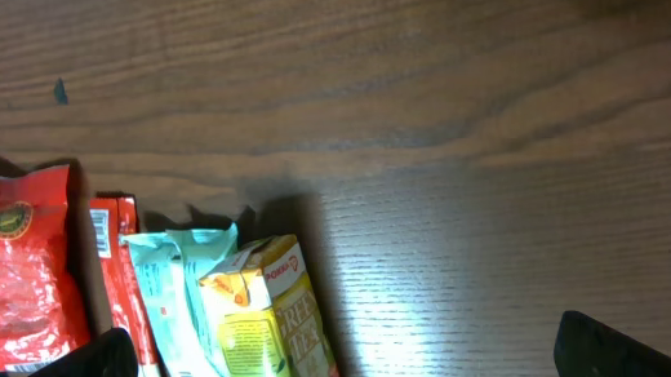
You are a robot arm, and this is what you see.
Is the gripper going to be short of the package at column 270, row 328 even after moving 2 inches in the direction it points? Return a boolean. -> true
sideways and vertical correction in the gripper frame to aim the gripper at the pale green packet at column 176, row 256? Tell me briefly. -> Move 3.8 inches left and 2.5 inches down.
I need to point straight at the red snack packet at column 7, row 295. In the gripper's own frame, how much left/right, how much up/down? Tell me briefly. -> It's 8.7 inches left and 4.0 inches down.
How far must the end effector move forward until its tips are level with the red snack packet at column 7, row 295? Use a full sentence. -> Counting only the direction the gripper points, the red snack packet at column 7, row 295 is ahead of the jaw tips by 6.1 inches.
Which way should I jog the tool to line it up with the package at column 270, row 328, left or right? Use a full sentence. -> The package at column 270, row 328 lies to the gripper's left.
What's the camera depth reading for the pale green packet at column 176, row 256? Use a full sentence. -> The z-distance from the camera to the pale green packet at column 176, row 256 is 9.9 inches.
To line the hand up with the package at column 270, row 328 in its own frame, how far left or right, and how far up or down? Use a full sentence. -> It's 1.3 inches left and 2.9 inches down in the gripper's frame.
